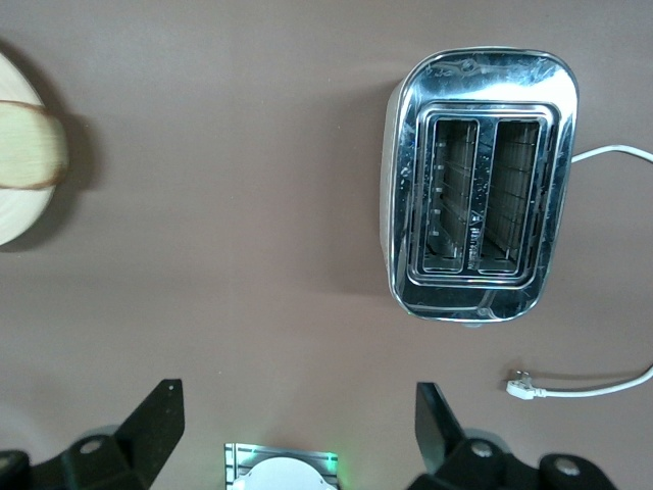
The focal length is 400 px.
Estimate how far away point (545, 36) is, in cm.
47.3
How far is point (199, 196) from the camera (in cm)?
55.3
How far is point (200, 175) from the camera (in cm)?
54.4
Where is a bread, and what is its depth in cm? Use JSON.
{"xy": [31, 143], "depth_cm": 51.4}
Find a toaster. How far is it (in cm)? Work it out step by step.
Location: (479, 184)
Endpoints: (390, 288), (569, 69)
Apparent size = √((569 − 390)² + (288 − 69)²) = 283 px
True size ≈ 23.9 cm
Distance = focal length × true size ÷ apparent size = 400 × 23.9 ÷ 283 = 33.8 cm
